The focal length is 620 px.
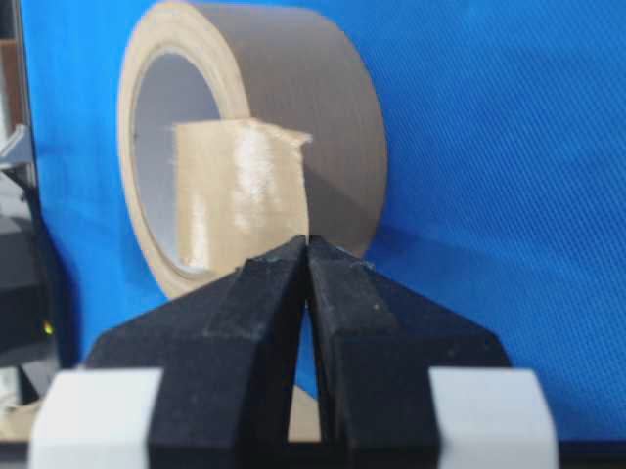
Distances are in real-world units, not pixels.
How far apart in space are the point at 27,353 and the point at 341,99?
1.335ft

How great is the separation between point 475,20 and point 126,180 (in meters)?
0.138

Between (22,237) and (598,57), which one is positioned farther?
(22,237)

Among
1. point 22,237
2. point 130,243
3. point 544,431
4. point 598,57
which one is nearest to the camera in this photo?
point 544,431

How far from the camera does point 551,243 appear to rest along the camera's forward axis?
5.88 inches

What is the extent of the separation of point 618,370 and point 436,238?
58 millimetres

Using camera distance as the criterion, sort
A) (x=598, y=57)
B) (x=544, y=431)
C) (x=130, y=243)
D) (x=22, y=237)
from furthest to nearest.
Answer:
(x=22, y=237)
(x=130, y=243)
(x=598, y=57)
(x=544, y=431)

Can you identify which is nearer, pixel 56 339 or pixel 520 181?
pixel 520 181

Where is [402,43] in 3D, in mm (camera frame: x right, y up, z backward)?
(29, 53, -177)

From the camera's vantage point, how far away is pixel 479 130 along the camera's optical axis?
0.527ft

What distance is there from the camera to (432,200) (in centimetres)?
17.7

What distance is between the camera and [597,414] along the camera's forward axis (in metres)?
0.145

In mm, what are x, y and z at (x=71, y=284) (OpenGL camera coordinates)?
(-171, -41, -461)

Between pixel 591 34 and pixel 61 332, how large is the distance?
1.464ft

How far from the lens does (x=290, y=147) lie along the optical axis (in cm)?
14.9

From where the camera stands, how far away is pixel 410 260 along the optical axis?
0.615 ft

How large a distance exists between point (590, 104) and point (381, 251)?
80 mm

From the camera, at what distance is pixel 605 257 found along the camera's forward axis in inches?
5.46

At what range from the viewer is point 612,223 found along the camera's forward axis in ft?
0.447

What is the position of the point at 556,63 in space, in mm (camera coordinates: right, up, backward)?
(58, 38, -141)

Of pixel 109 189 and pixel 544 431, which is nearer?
pixel 544 431

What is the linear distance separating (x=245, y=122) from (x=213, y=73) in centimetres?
2.1

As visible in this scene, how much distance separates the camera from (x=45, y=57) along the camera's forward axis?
1.406 feet
